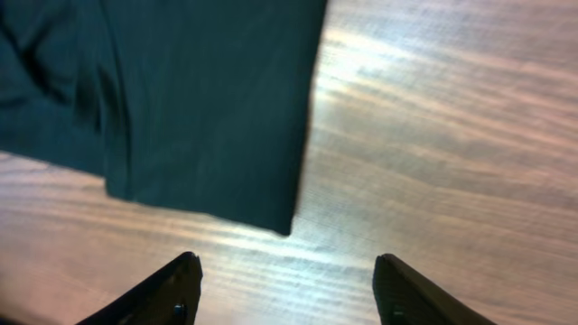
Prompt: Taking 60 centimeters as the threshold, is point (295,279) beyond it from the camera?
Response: No

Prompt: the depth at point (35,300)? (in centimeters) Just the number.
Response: 31.9

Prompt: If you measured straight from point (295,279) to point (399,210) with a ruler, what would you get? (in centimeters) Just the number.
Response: 10.3

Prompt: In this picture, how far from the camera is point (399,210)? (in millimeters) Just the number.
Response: 217

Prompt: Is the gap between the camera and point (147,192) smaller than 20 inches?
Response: Yes

